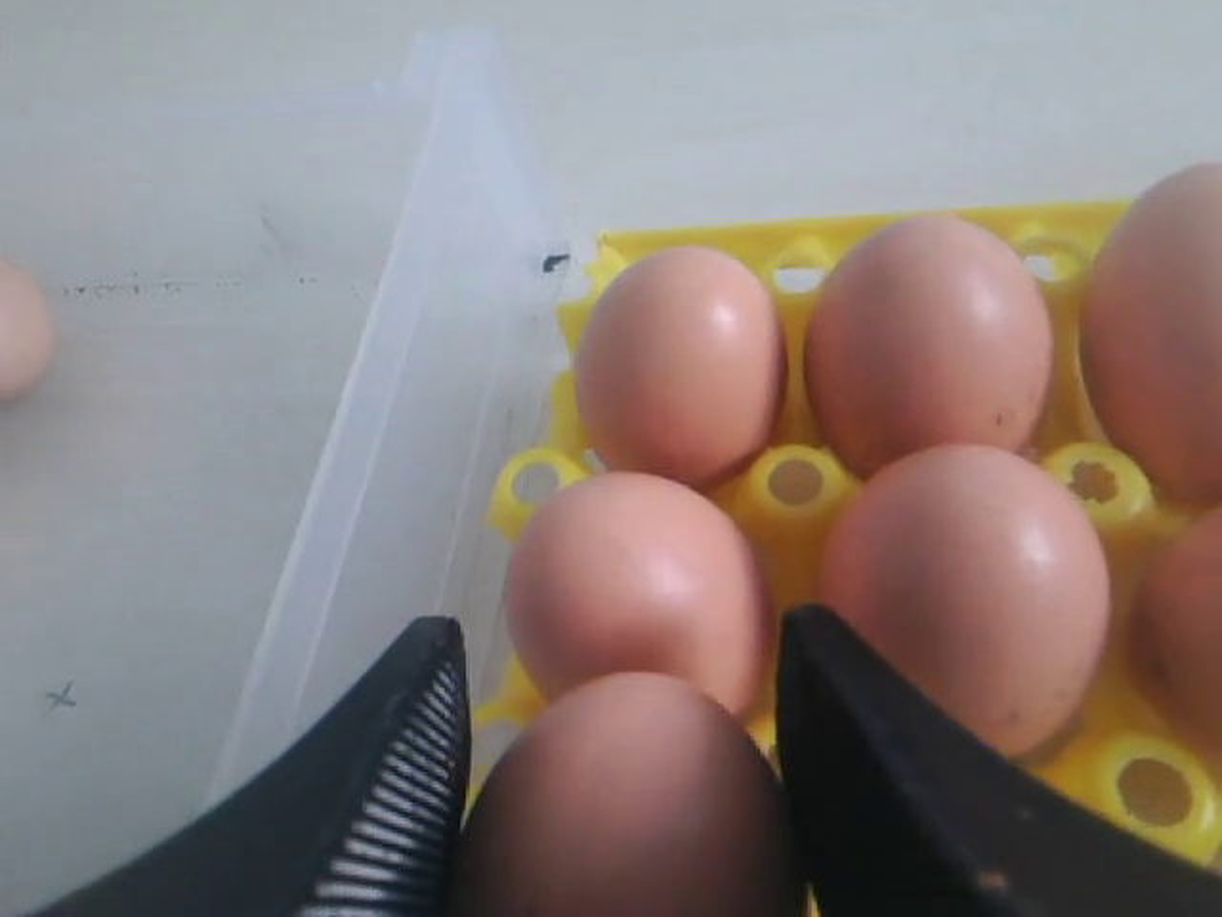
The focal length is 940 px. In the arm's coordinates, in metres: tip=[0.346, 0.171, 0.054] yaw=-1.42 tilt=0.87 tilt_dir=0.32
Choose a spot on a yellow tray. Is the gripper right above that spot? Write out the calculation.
Yellow tray: pixel (1121, 763)
Going straight down, the gripper lands at: (620, 686)
Offset right in the picture ≈ 0.066 m
Offset up in the picture ≈ -0.006 m
Picture right, in the arm's axes = (cos(yaw), sin(yaw)) = (cos(-1.42), sin(-1.42)) = (0.150, -0.989)
Picture up, in the arm's axes = (-sin(yaw), cos(yaw)) = (0.989, 0.150)
Move = offset right × picture right + offset up × picture up = 0.066 × (0.150, -0.989) + (-0.006) × (0.989, 0.150) = (0.004, -0.066) m
Goal = tip + move = (0.346, 0.171) + (0.004, -0.066) = (0.350, 0.105) m
Distance to move = √(0.004² + (-0.066)²) = 0.066 m
Lined up (within 0.02 m)? 0.066 ≥ 0.02, so no
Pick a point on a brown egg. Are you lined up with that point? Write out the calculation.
Brown egg: pixel (930, 329)
Going straight down, the gripper lands at: (620, 686)
Offset right in the picture ≈ 0.048 m
Offset up in the picture ≈ 0.058 m
Picture right, in the arm's axes = (cos(yaw), sin(yaw)) = (cos(-1.42), sin(-1.42)) = (0.150, -0.989)
Picture up, in the arm's axes = (-sin(yaw), cos(yaw)) = (0.989, 0.150)
Move = offset right × picture right + offset up × picture up = 0.048 × (0.150, -0.989) + 0.058 × (0.989, 0.150) = (0.065, -0.039) m
Goal = tip + move = (0.346, 0.171) + (0.065, -0.039) = (0.411, 0.132) m
Distance to move = √(0.065² + (-0.039)²) = 0.076 m
Lined up (within 0.02 m)? 0.076 ≥ 0.02, so no
